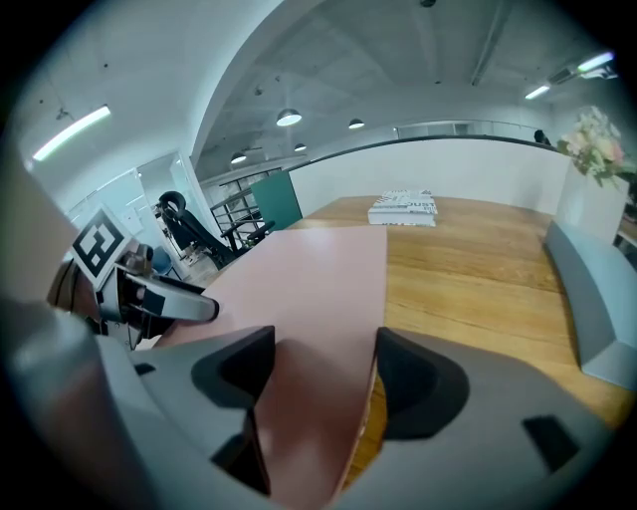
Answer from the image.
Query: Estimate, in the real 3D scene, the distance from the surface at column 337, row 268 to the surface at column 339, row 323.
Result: 53 millimeters
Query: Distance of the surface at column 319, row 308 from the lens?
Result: 110 millimeters
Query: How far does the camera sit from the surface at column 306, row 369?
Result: 80 millimeters
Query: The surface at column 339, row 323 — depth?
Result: 99 millimeters
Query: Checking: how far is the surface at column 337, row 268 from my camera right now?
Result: 138 millimeters
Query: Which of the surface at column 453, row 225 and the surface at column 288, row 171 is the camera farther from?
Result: the surface at column 288, row 171
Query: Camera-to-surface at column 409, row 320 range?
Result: 151 millimeters
